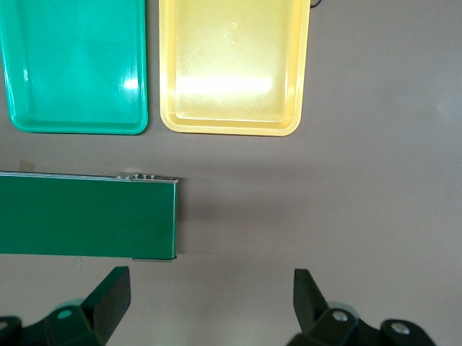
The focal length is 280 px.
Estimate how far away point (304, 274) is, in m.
0.135
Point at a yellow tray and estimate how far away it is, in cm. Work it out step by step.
Location: (233, 55)
Endpoints: (160, 68), (304, 68)
Apparent span = 304 - 160 = 144 px
Actual span ~ 26.3 cm
Depth = focal length * actual span / apparent span = 280 * 26.3 / 144 = 51.1 cm
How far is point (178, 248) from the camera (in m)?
0.594
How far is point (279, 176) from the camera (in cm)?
57.3
